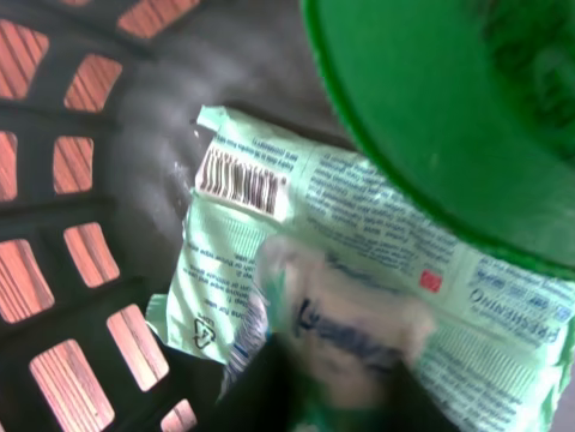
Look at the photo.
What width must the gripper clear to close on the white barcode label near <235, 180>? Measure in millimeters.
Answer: approx. 13 mm
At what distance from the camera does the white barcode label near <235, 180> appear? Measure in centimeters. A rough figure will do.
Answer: approx. 11 cm
